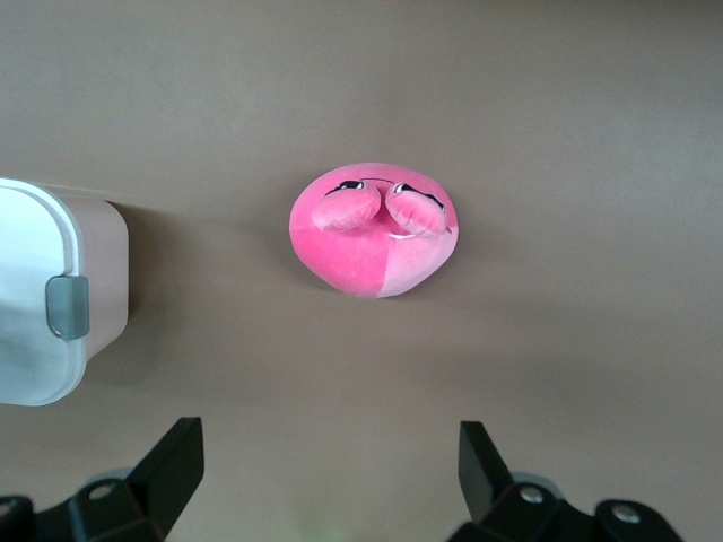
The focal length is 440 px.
### Distance, the spot at (253, 372) to the toy at (375, 229)?
a) 30.5 cm
b) 16.4 cm
a

### What is the depth value of the spot at (637, 430)?
a) 38.8 cm
b) 59.9 cm
b

### What's the depth of the toy at (375, 229) in this frame?
a) 19.8 cm
b) 41.2 cm
b

### Am I right that the spot at (497, 24) is closer to the camera than the spot at (307, 414), or not?
a) No
b) Yes
b

